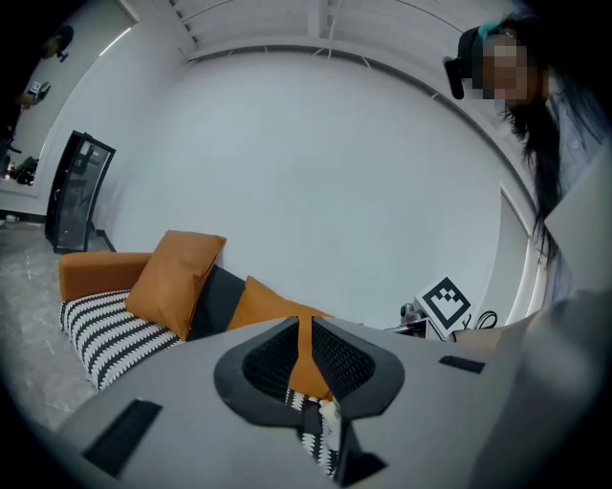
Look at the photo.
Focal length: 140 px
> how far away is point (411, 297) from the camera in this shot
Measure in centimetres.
~69.9 centimetres
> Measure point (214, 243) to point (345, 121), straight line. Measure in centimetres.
~106.3 centimetres
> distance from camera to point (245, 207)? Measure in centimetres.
~73.8 centimetres
